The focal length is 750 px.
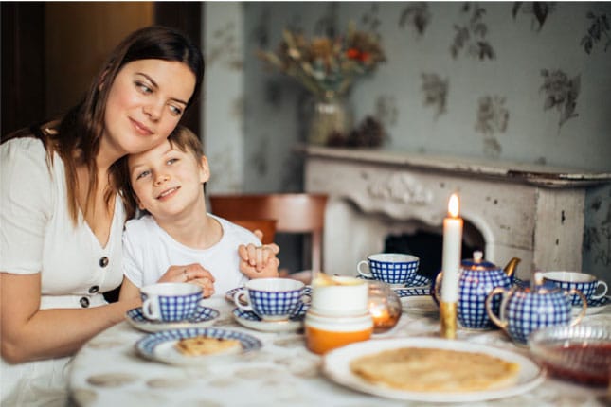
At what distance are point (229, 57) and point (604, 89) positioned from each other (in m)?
2.43

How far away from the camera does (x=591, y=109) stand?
7.76ft

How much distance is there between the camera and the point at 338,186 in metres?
3.28

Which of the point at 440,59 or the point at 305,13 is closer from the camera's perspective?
the point at 440,59

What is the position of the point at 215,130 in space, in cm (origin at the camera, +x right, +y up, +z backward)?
(-51, 42, -427)

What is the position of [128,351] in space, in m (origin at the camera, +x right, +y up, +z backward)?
(-0.29, -0.24, -1.22)

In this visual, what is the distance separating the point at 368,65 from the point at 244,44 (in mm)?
1248

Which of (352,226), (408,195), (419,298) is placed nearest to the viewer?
(419,298)

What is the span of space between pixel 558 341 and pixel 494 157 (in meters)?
1.62

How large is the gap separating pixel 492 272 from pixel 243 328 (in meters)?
0.46

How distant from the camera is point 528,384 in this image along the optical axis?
104cm

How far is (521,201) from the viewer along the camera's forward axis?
2352 millimetres

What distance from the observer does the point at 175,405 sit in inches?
39.6

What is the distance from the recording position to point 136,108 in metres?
1.65

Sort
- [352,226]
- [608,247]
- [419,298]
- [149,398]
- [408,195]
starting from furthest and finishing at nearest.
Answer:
1. [352,226]
2. [408,195]
3. [608,247]
4. [419,298]
5. [149,398]

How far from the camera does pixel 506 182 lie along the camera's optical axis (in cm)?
241

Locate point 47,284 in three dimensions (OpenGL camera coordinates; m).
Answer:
(-0.57, -0.18, -1.64)

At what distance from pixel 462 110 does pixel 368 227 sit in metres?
0.83

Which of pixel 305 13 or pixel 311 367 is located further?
pixel 305 13

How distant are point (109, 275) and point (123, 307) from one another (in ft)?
0.72

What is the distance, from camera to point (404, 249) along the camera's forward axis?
3242 millimetres

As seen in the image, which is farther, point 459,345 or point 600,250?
point 600,250

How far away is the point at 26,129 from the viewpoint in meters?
1.68
